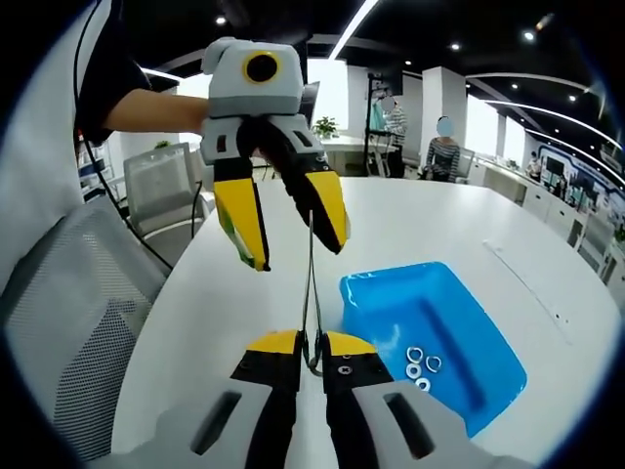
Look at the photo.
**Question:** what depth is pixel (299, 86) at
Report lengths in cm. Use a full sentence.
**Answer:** From where the picture was taken, pixel (299, 86) is about 13.5 cm away.

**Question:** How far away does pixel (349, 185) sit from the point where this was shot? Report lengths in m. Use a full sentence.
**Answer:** In this image, the depth of pixel (349, 185) is roughly 0.606 m.

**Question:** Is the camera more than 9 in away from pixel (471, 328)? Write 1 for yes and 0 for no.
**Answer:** 0

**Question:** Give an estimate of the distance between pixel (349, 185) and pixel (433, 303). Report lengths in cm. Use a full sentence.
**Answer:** Pixel (349, 185) and pixel (433, 303) sit about 47.2 cm from each other.

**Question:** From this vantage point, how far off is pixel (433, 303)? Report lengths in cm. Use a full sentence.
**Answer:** Measured from the camera, pixel (433, 303) is 19.9 cm away.

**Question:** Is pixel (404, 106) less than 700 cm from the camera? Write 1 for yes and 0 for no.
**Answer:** 1

